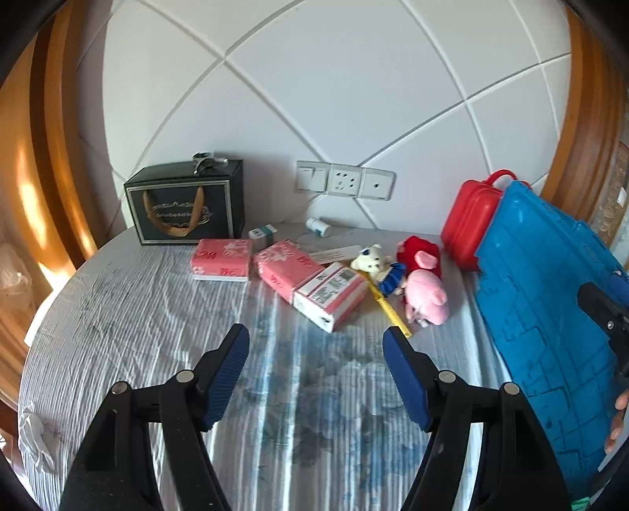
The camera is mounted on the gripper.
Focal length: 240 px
Input: What depth would a depth sensor at the camera report for the yellow strip seen at (389, 311)? Give it in millimetres.
Output: 387 millimetres
Input: The small white bear seen at (374, 261) vs the small white bottle seen at (319, 226): is the first one nearer the camera? Write 1 for yes and 0 for no.
Output: 1
Input: So how much further back is the red case seen at (468, 220) than the pink pig plush seen at (427, 297), then? Give it in millimetres.
Output: 104 millimetres
Input: How far off is the pink-and-white box seen at (332, 295) from whoever took this picture? Give it in millimetres.
Output: 360 millimetres
Input: Of the little teal box seen at (262, 235) and the surface at (448, 255), which one is farther from the camera?
Output: The surface at (448, 255)
Input: Along the viewing direction, how far away is the wrinkly blue-and-white tablecloth seen at (138, 315)? Give it in millimetres.
Output: 336 millimetres
Input: If you stretched a string from the pink pig plush seen at (427, 297) straight to the red case seen at (468, 220), how long would it be? Give it in millimetres.
Output: 252 millimetres
